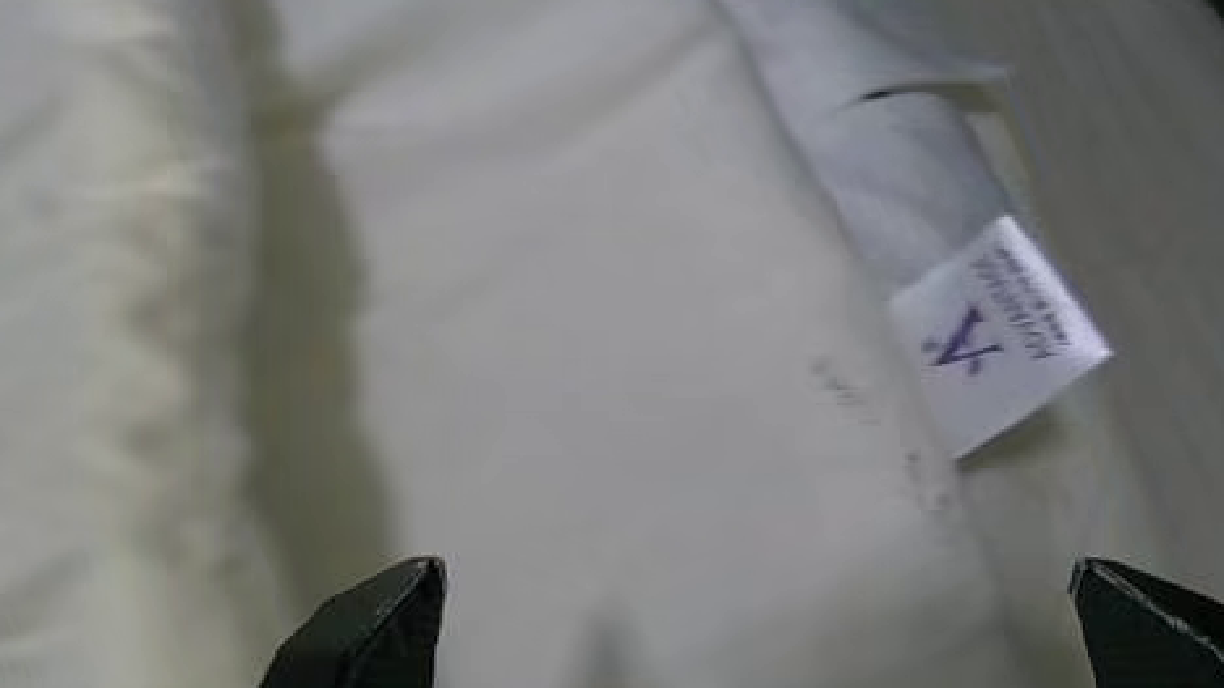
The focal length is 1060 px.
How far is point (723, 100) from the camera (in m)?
0.259
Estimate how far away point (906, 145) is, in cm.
26.5
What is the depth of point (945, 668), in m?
0.187
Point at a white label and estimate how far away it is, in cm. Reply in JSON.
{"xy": [992, 325], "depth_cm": 22.3}
